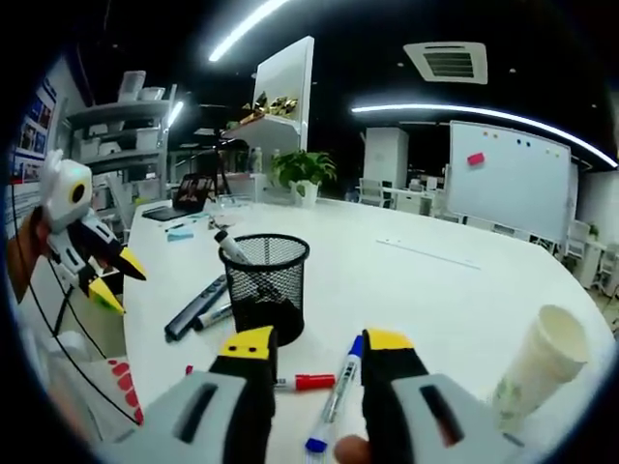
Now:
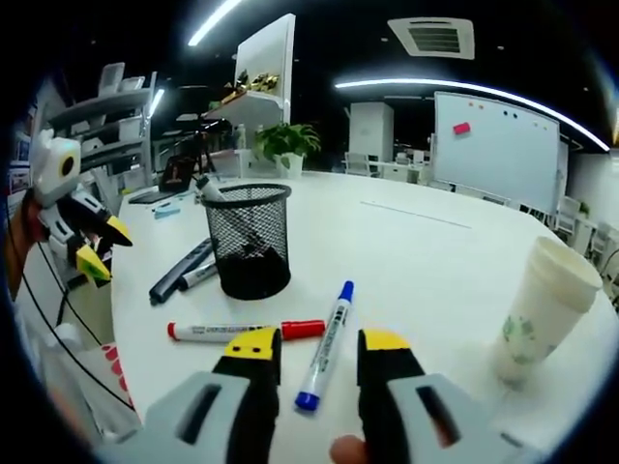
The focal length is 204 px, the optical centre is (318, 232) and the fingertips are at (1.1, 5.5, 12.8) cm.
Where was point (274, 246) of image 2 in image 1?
[290, 299]
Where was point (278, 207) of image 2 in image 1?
[296, 268]
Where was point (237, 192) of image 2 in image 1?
[255, 243]
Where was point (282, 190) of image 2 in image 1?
[301, 249]
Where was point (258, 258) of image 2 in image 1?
[272, 303]
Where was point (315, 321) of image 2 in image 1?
[326, 375]
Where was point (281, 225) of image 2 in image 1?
[298, 284]
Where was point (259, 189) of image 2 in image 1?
[277, 240]
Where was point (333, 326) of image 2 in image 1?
[342, 382]
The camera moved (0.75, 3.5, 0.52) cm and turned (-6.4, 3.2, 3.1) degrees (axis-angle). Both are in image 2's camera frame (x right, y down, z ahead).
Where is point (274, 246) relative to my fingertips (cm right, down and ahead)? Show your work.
Match in image 1: (290, 299)
Lens distortion: too large to triangulate
Depth: about 17.9 cm
Right of the camera: about -4.0 cm
Down from the camera: about 1.3 cm
Offset = (right, down, depth) - fingertips = (-4.0, 1.3, 17.9) - (1.1, 5.5, 12.8) = (-5.1, -4.2, 5.1) cm
Between the fingers? no
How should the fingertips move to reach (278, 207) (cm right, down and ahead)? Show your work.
Match in image 1: (296, 268)
Lens distortion: small
Without the rotation = (296, 268) rotated by (6.4, -3.2, -3.1) degrees = (286, 246)
Shift in y = 246 - 207 = 39 px
Pixels from centre = 246 - 232 = 14 px
Depth = (focal length * move down - pixels from centre * move ahead) / shift = (204 * 3.5 - 14 * 0.52) / 39 = (714 - 7.28) / 39 = 706.72 / 39 = 18.1 cm
Right of the camera: about -3.7 cm
Down from the camera: about -2.3 cm
Offset = (right, down, depth) - fingertips = (-3.7, -2.3, 18.1) - (1.1, 5.5, 12.8) = (-4.8, -7.8, 5.3) cm
Between the fingers? no
